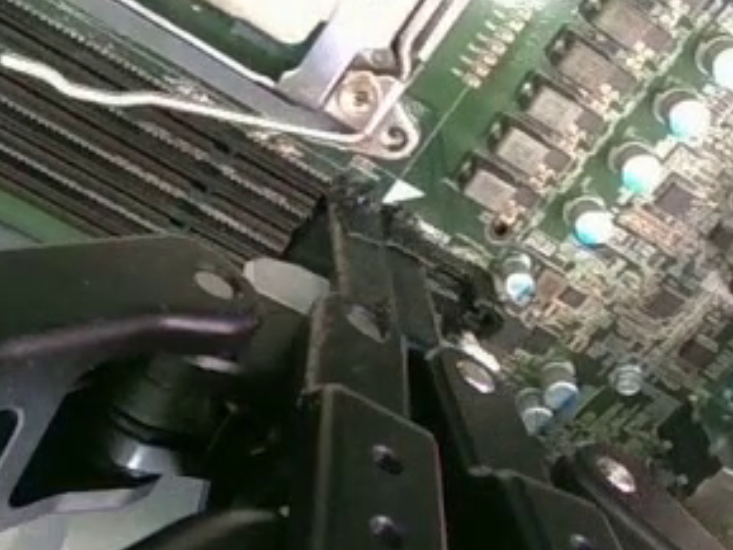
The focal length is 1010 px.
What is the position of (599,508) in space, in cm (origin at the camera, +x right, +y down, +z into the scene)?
(2.6, 2.6, 11.3)

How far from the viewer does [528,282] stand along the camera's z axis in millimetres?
221

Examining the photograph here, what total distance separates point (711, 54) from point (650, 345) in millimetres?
72

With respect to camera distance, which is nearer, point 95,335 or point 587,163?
point 95,335

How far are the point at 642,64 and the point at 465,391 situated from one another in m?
0.109

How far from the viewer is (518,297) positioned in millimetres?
222

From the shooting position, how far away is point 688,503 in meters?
0.232

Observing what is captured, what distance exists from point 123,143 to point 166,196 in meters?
0.015

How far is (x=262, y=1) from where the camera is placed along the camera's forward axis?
18.8cm

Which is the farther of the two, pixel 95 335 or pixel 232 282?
pixel 232 282

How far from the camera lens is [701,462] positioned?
235mm

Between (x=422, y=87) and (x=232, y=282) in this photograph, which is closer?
(x=232, y=282)

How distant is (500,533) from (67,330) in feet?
0.149

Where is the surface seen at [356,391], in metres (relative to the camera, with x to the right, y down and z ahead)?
(-0.001, 0.012, 0.106)

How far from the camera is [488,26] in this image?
0.200m

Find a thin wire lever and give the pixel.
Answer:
[153,97]

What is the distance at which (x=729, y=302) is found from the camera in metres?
0.235

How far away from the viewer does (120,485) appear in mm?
105
